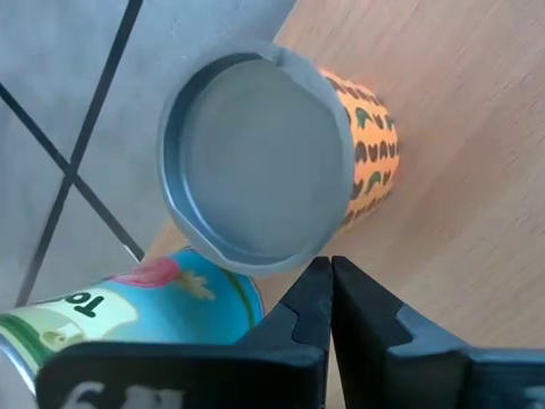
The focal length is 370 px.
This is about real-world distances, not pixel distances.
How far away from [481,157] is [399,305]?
0.076 m

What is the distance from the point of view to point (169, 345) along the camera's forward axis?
1.45 inches

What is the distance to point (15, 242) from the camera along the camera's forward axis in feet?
7.660

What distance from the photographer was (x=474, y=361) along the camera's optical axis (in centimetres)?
3.4

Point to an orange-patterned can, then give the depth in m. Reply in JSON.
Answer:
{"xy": [365, 159], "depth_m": 0.097}

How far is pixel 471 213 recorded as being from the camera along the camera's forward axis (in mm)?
124

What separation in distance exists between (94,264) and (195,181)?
2.047 m

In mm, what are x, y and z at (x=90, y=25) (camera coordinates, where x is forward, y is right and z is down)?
(1668, -803, -791)

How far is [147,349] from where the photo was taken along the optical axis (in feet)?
0.119

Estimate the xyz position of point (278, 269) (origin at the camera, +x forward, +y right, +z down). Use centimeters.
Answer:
(10.3, 0.2, 1.8)

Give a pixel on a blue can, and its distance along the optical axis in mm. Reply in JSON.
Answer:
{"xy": [172, 301], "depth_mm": 143}

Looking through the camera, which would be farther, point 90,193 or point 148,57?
point 90,193

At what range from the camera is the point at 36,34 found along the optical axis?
6.157 feet

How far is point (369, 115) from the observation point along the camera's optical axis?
0.109m

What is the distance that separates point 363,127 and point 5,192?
2730 mm

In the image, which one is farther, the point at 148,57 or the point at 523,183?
the point at 148,57

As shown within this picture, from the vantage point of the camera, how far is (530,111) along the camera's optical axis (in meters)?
0.111

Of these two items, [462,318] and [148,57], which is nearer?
[462,318]
